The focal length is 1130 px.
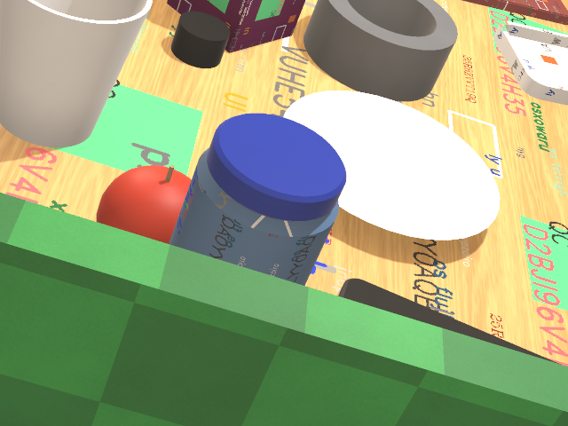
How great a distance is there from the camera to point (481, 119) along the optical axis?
893 millimetres

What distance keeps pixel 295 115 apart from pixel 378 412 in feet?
1.49

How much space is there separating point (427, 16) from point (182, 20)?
0.21 metres

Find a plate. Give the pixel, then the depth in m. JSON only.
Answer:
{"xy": [402, 166], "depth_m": 0.794}

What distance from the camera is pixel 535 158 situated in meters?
0.87

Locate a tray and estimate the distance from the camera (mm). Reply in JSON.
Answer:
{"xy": [559, 68], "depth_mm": 1006}

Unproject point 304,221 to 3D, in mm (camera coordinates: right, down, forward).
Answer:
(10, 4, 517)

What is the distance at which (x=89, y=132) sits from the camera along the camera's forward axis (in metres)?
0.70

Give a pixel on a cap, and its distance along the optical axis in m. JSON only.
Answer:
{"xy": [200, 39], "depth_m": 0.798}

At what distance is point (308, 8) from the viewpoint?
941 mm

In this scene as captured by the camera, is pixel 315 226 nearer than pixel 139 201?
Yes

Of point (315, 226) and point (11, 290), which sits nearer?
point (11, 290)

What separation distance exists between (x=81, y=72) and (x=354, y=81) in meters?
0.27

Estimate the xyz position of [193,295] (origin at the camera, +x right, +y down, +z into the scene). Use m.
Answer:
(-0.025, 0.023, 0.316)

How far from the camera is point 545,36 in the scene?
1033 millimetres

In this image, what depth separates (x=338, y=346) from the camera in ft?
1.05

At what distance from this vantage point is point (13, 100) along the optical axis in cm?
66.8

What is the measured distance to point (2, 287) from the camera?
0.32 metres

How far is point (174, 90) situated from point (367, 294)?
0.702 feet
